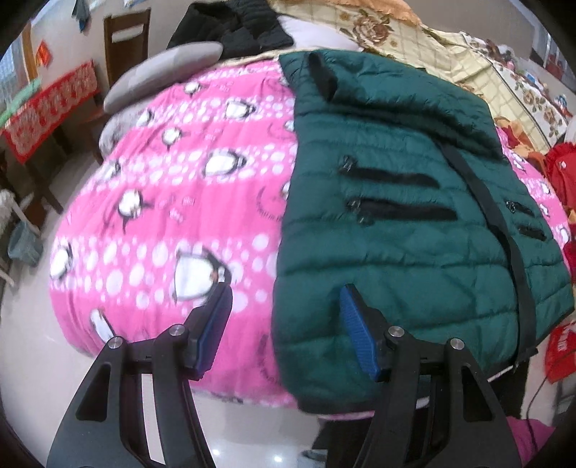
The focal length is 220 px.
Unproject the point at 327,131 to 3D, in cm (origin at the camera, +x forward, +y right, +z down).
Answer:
(22.9, 4.8, -11.8)

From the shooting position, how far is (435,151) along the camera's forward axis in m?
0.227

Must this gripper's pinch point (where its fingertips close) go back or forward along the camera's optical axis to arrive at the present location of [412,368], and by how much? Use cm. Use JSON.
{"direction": "back", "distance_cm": 7.7}

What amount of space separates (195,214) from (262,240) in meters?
0.074

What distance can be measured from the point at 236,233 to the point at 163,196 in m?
0.103

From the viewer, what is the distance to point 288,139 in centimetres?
27.5

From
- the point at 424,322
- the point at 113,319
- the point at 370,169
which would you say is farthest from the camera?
the point at 370,169

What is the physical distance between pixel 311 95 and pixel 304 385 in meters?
0.330

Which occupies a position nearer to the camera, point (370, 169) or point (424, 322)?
point (424, 322)

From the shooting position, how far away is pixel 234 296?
6.38 inches

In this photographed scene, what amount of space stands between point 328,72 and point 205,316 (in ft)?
0.983

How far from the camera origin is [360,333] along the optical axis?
0.084 metres

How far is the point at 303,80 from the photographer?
27.2 cm

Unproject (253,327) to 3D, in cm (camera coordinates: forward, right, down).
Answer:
(15.1, -2.3, 6.7)

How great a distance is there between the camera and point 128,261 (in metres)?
0.170

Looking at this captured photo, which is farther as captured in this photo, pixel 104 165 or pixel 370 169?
pixel 104 165

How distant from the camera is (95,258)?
163 mm

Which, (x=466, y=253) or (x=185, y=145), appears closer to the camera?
(x=466, y=253)

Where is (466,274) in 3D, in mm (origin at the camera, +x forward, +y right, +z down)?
(124, 137, 29)

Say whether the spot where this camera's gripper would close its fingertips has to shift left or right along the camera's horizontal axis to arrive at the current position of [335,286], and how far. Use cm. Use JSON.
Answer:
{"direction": "right", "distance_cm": 3.2}

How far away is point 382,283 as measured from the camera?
131mm

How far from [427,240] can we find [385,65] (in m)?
0.308

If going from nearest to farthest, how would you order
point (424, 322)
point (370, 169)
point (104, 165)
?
1. point (424, 322)
2. point (370, 169)
3. point (104, 165)

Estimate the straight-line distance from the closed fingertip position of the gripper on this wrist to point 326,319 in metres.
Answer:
0.030

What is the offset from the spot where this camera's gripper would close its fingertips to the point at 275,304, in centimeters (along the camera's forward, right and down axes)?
(1.0, -0.6, 1.0)

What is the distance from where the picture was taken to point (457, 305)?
115 millimetres

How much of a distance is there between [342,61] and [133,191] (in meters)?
0.330
